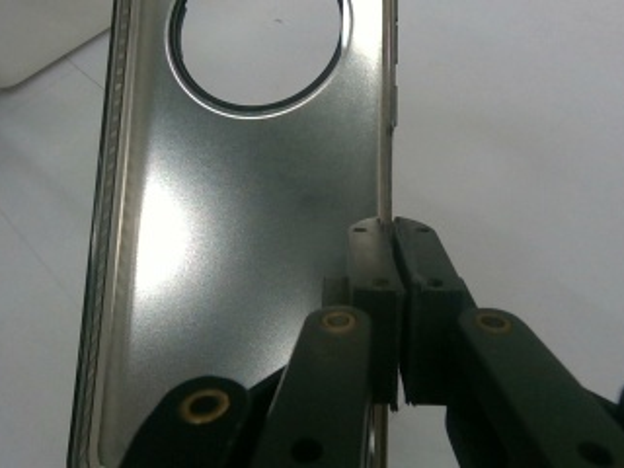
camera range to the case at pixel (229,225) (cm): 10.0
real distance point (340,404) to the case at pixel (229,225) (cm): 5.8
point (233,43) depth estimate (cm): 29.7
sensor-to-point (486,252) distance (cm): 19.9
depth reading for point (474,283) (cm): 19.2
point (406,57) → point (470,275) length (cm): 15.3
